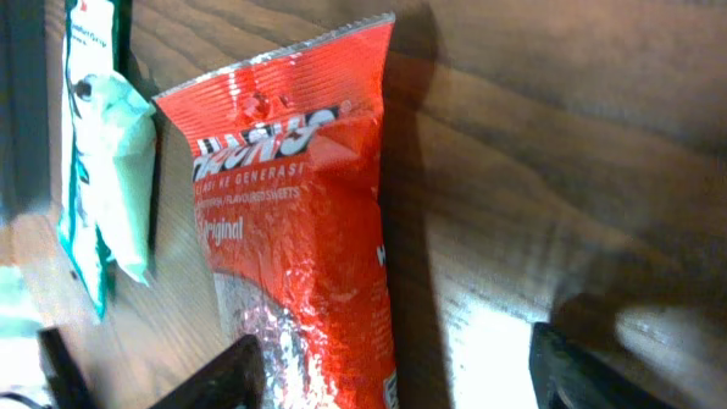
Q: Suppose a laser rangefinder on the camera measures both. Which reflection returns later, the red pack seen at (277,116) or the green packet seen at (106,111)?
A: the green packet
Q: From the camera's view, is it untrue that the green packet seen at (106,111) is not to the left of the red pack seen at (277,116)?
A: yes
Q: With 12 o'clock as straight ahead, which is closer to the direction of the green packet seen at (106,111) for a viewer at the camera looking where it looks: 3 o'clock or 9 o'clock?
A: 9 o'clock
